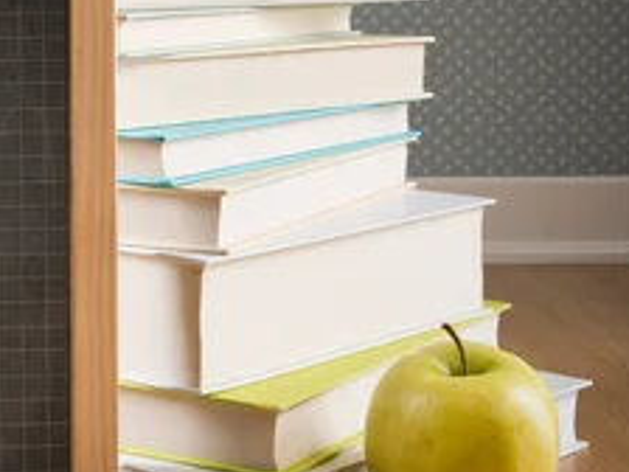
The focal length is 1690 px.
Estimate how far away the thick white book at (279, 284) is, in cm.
111.4
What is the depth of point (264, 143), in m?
1.124
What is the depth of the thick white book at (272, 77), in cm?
116.1
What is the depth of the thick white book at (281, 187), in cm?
109.9
